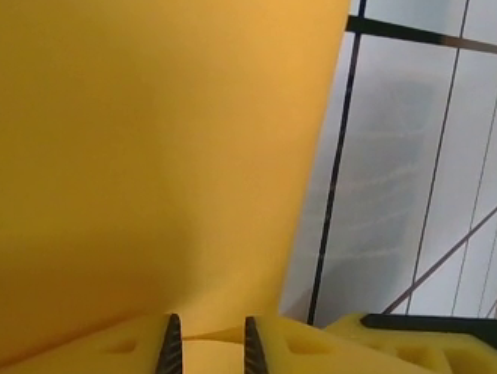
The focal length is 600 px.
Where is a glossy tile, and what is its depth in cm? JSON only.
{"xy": [479, 68], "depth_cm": 26.2}
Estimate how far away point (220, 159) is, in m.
0.102
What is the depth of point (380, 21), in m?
0.156
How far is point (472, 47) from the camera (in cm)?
24.3
